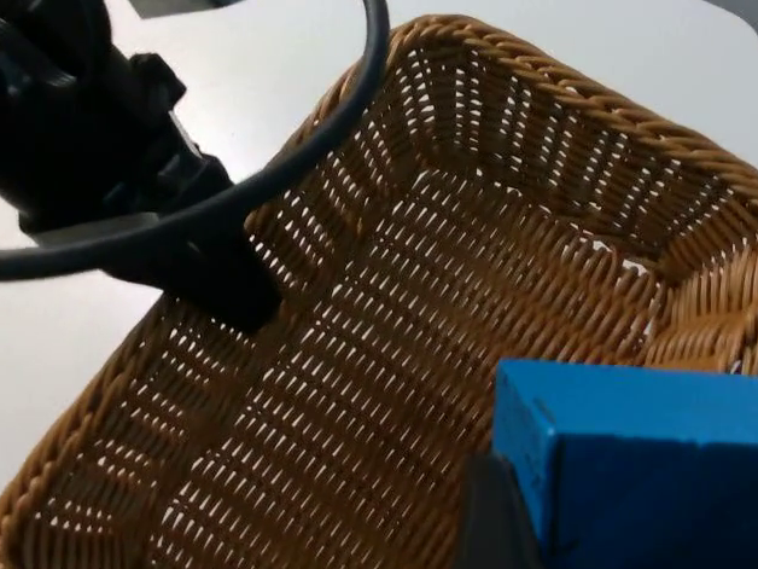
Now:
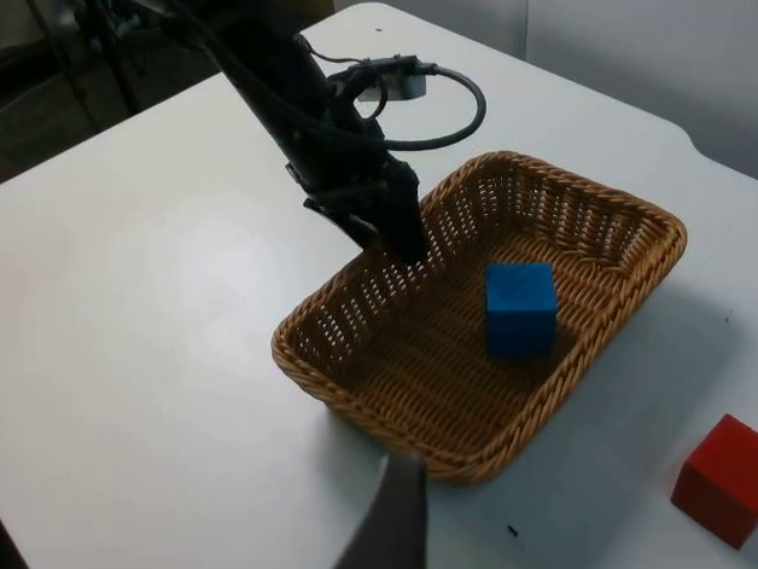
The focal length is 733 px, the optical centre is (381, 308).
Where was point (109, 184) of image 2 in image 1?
out of view
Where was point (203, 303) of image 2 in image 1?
[72, 353]
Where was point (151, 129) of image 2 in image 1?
out of view
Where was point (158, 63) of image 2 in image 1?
out of view
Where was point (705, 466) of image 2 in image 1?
out of view
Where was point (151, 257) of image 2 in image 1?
out of view
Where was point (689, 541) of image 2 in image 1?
out of view
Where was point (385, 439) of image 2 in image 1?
out of view
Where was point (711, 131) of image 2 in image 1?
out of view
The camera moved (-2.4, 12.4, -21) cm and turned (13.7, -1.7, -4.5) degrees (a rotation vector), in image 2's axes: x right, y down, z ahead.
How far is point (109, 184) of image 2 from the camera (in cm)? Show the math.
Match in image 1: out of view, so can't triangulate
Estimated depth ≈ 78.3 cm
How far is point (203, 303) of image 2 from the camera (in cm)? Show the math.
Match in image 1: (72, 353)
Lens distortion: small
With the camera's turn undone = (72, 353) rotated by (-13.7, 1.7, 4.5) degrees = (76, 508)
Parallax in y = 508 - 303 = 205 px
Pixels from centre = 508 - 308 = 200 px
Depth = (focal length * move down - pixels from centre * move ahead) / parallax = (733 * 12.4 - 200 * (-21)) / 205 = (9089.2 - (-4200)) / 205 = 13289.2 / 205 = 64.8 cm
